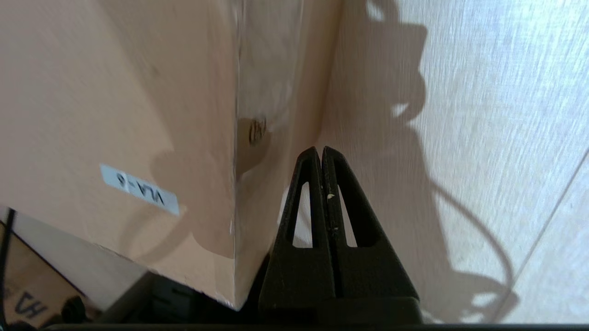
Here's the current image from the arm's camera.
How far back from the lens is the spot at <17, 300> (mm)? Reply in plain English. Roughly 834 mm from the viewpoint.
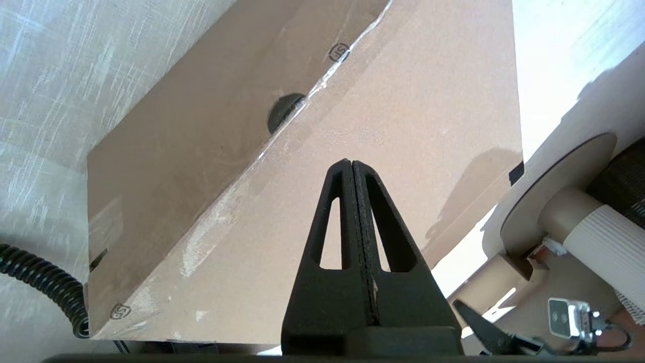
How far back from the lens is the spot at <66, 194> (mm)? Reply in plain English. Roughly 289 mm from the viewpoint.
